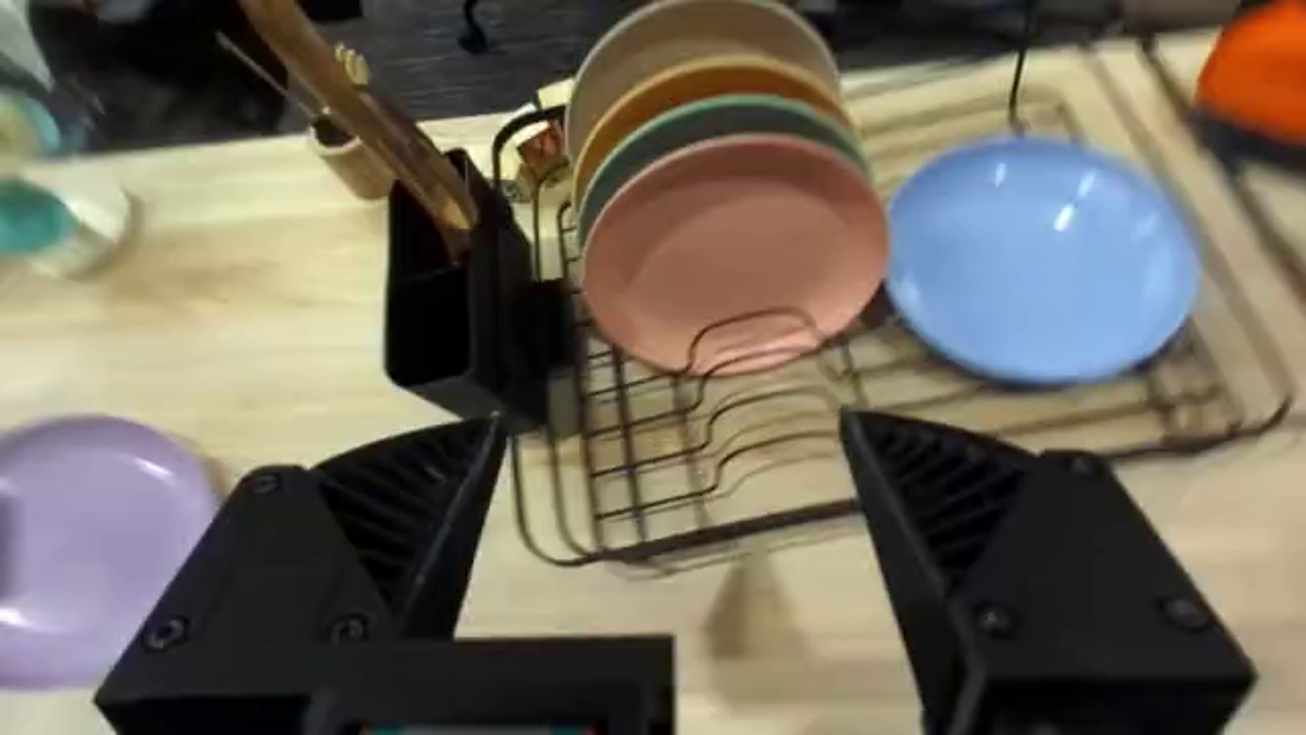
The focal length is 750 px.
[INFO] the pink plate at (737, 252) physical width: 6.8 in
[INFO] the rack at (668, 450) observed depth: 18.9 in
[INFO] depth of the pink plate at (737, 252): 17.1 in
